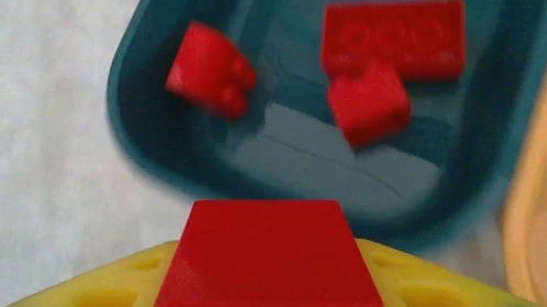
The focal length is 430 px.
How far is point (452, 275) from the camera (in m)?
0.07
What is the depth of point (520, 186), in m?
0.13
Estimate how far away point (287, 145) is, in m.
0.22
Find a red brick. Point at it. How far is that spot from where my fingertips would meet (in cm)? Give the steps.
Where the fingertips would meet: at (265, 264), depth ≈ 9.3 cm
Red brick: at (266, 271), depth ≈ 6.3 cm
Ahead = object depth - fingertip depth = 6.3 - 9.3 = -3.0 cm
Right of the fingertips ≈ 0.0 cm
Down from the fingertips ≈ -1.0 cm
Distance = √(ahead² + right² + down²) = √((-3.0)² + 0.0² + (-1.0)²) = 3.2 cm
